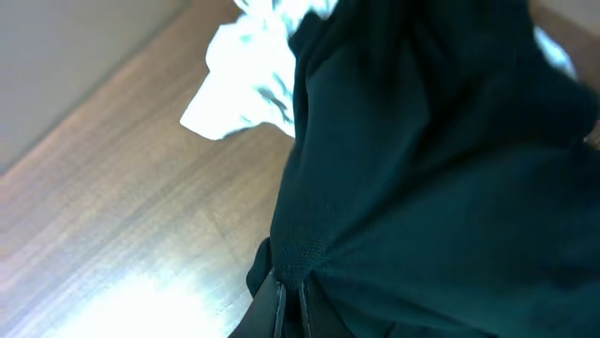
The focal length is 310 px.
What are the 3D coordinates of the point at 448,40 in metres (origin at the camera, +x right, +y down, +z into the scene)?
(0.192, -0.161, 0.383)

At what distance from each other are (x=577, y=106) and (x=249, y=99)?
0.388 m

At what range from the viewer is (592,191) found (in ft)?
1.037

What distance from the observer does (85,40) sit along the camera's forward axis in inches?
17.00

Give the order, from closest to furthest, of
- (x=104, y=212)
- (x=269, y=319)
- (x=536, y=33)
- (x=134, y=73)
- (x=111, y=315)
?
(x=269, y=319)
(x=536, y=33)
(x=111, y=315)
(x=104, y=212)
(x=134, y=73)

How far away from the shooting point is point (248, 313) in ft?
0.209

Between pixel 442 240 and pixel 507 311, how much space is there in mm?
84

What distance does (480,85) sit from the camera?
1.183 ft

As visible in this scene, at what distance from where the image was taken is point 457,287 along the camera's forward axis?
0.969ft

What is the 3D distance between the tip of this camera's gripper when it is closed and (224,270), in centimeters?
31.2

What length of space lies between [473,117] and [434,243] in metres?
0.156

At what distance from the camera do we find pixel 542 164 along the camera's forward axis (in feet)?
1.076

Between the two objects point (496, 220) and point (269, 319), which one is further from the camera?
point (496, 220)

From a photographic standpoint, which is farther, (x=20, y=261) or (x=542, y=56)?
(x=20, y=261)

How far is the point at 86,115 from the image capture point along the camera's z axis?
49.3cm

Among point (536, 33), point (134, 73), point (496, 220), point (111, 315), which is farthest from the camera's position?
point (134, 73)

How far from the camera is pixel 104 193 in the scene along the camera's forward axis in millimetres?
447

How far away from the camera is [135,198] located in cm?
43.3

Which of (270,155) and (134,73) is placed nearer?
(270,155)

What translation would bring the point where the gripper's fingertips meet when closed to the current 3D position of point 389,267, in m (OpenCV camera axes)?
(0.095, 0.066, 0.216)

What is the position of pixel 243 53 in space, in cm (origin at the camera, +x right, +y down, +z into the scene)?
(-7.7, -16.4, 43.7)

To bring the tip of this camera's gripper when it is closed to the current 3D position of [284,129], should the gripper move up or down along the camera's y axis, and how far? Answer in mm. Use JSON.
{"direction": "up", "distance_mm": 87}

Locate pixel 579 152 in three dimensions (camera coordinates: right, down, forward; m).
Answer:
(0.308, -0.017, 0.328)

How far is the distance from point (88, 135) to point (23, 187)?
13.5 cm

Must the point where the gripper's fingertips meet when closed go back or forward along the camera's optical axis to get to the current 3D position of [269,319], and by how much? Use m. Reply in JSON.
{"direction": "back", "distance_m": 0.034}

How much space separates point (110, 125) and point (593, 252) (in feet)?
2.068

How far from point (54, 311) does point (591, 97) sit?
72.1 cm
